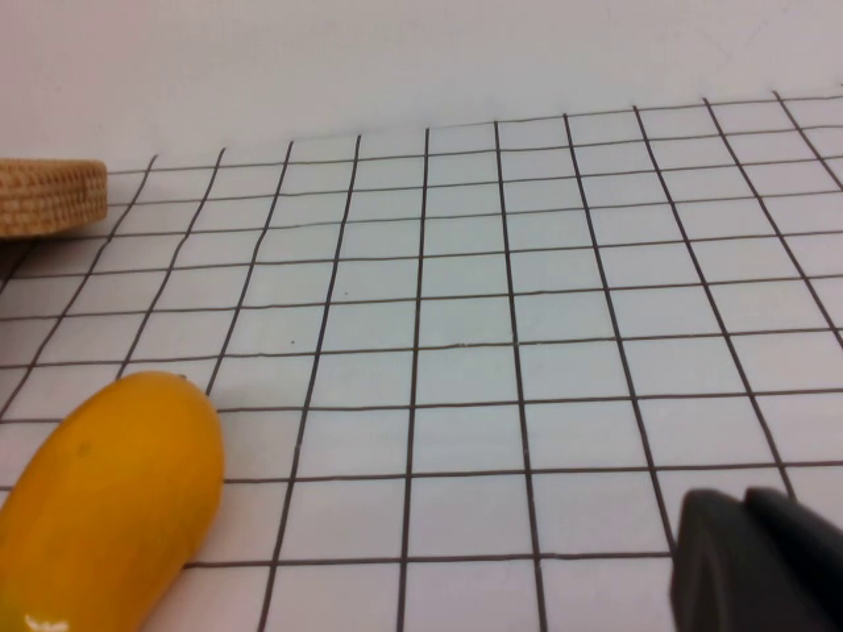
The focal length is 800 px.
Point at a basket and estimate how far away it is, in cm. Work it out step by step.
Position in the image: (48, 196)
Edge pixels: (53, 159), (53, 232)
Size in the image = 232 - 159 = 73 px
Physical size ≈ 4.0 cm
Depth = focal length · physical size / size in the image = 800 · 4.0 / 73 = 43.8 cm
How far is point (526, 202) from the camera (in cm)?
50.0
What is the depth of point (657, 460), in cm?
34.1
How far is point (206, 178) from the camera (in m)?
0.552
